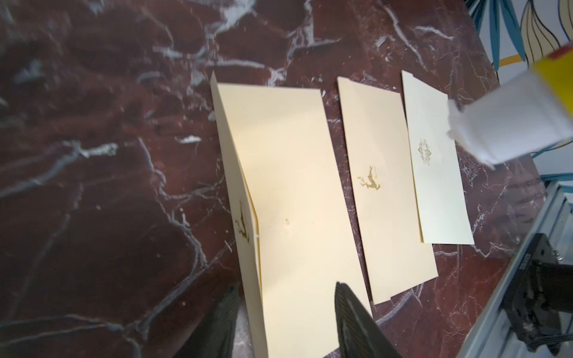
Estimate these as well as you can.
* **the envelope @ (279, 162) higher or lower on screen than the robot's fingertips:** higher
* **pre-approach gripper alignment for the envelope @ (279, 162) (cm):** left 0.5 and up 2.0
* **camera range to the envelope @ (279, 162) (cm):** 17.7
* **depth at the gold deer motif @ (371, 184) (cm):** 21.8
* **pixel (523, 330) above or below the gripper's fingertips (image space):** below
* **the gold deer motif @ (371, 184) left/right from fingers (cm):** right 9.3
